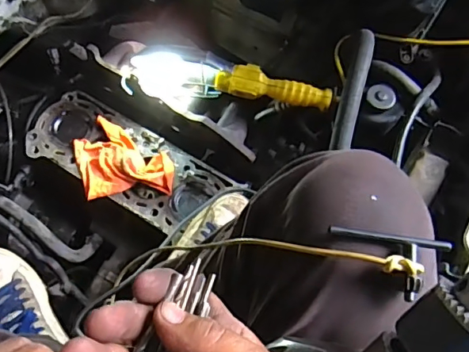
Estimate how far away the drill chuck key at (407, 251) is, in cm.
30.2
